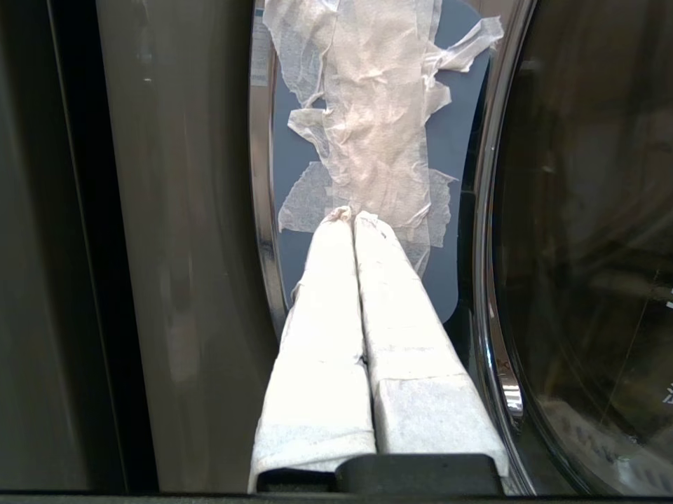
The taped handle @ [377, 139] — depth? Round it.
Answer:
16 centimetres
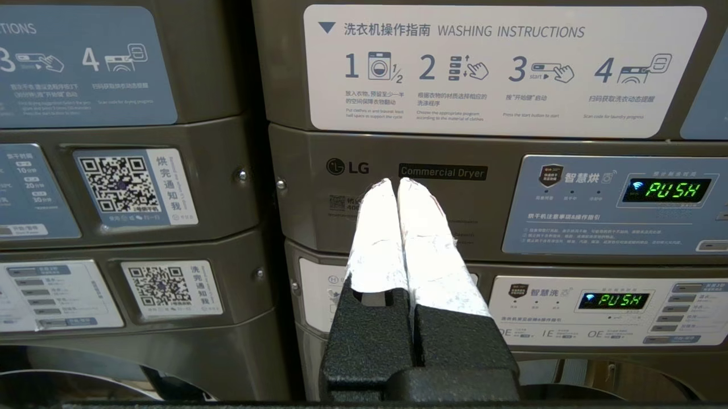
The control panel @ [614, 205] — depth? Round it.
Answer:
33 centimetres
